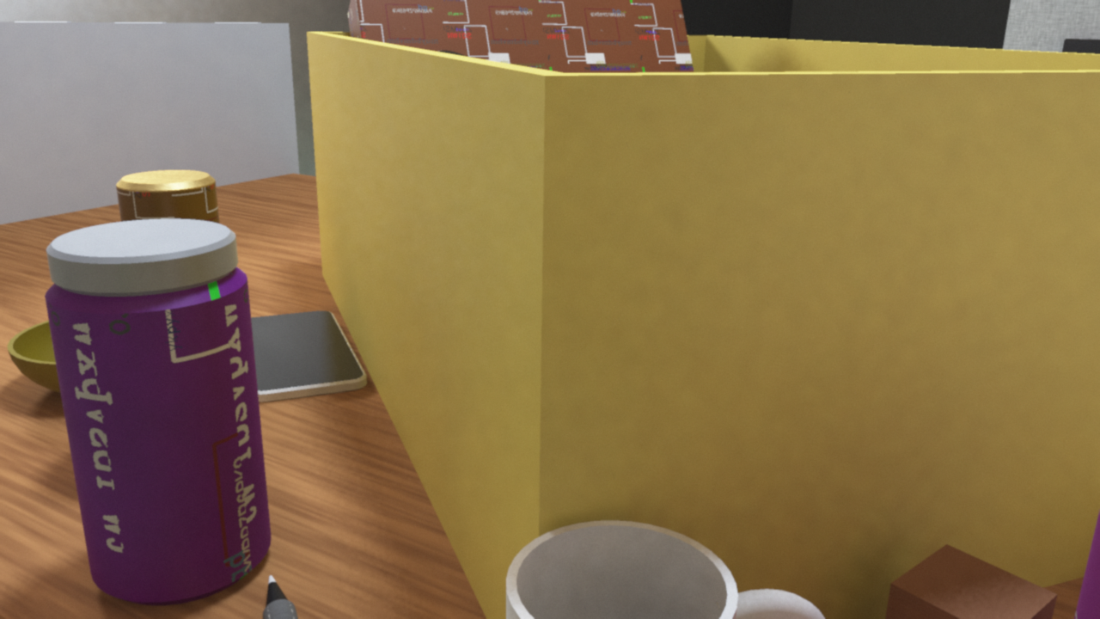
### From this vantage point, how far off is the jar at [160, 406]?
(A) 9 cm (B) 18 cm (C) 34 cm (D) 5 cm
C

### Please determine how far apart the jar at [160, 406] and the phone at [303, 357] are.
(A) 136 cm (B) 62 cm (C) 28 cm
C

### Range to the phone at [303, 357]?
(A) 29 cm (B) 62 cm
B

### From the camera's point of view, which is nearer: pixel [1011, 562] or pixel [392, 439]?
(A) pixel [392, 439] (B) pixel [1011, 562]
B

### Tell me the distance from the viewpoint to pixel [902, 585].
(A) 32 cm (B) 15 cm
A

### Please tell me the depth of pixel [150, 294] as seen from the camera.
(A) 33 cm (B) 71 cm
A

